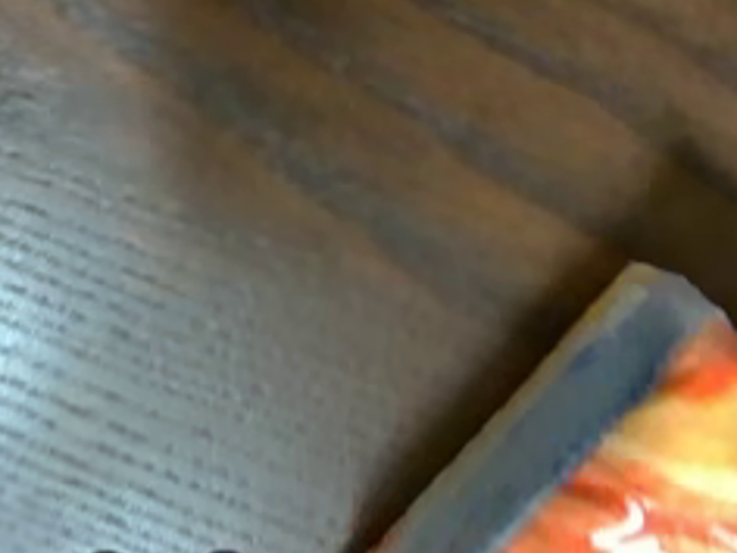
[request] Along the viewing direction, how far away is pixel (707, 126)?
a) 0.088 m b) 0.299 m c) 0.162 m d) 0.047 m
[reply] c
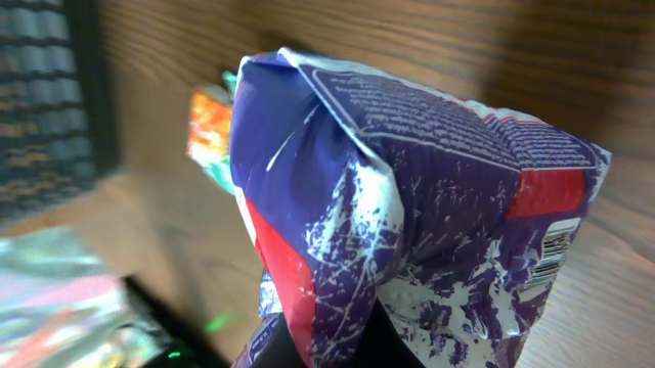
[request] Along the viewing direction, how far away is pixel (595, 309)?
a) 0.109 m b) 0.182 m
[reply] b
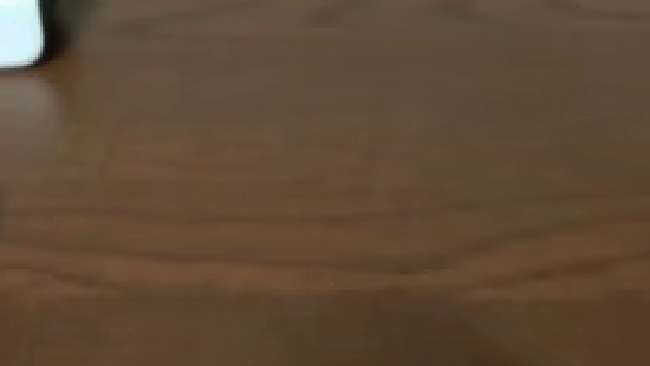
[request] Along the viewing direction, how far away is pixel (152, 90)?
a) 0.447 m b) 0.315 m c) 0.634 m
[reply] a
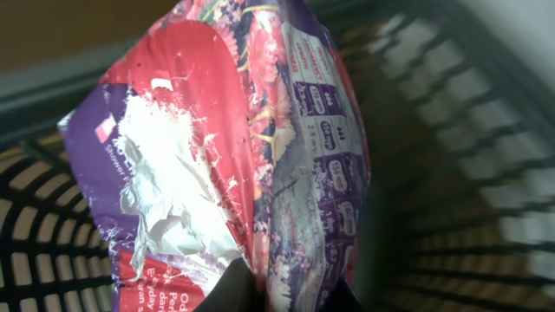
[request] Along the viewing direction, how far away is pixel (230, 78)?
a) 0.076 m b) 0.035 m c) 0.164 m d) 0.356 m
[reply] a
